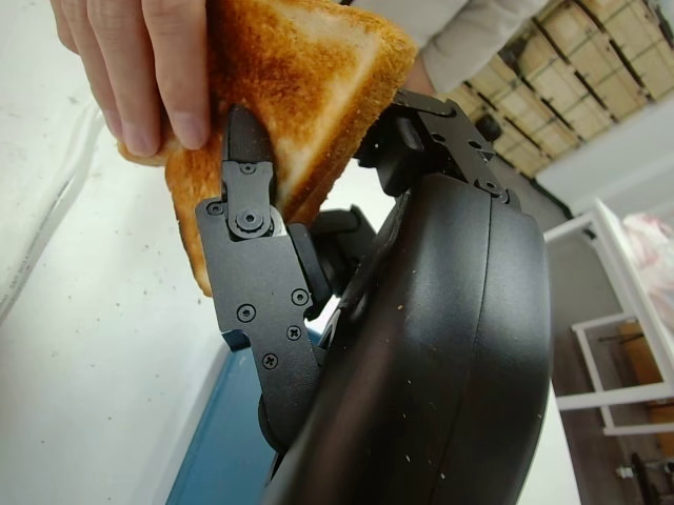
Q1. Estimate how far point (x=471, y=237) lies from point (x=650, y=51) in the physical scene.
1) 83.2cm
2) 176.8cm
3) 376.0cm
A1. 3) 376.0cm

Q2. Estimate how far point (x=273, y=310) lies from point (x=215, y=347) in the physical scene.
1) 18.9cm
2) 9.9cm
A2. 1) 18.9cm

Q3. Estimate how far point (x=299, y=275) lies from point (x=55, y=183) in the physical scene.
1) 37.0cm
2) 24.1cm
A3. 2) 24.1cm

Q4. I'm trying to figure out if point (x=471, y=237) or point (x=55, y=183) is closer to the camera. Which?
1) point (x=55, y=183)
2) point (x=471, y=237)
A4. 2) point (x=471, y=237)

Q5. Point (x=103, y=219) vs point (x=299, y=275): how much deeper into the scene is the first?
1) 15.5cm
2) 32.1cm
3) 3.6cm
4) 7.4cm
A5. 1) 15.5cm

Q6. point (x=215, y=347) further from lens than point (x=273, y=310)
1) Yes
2) No
A6. 1) Yes

Q7. What's the z-distance of point (x=650, y=51) from the camera?
1) 437.7cm
2) 236.9cm
3) 128.2cm
A7. 2) 236.9cm

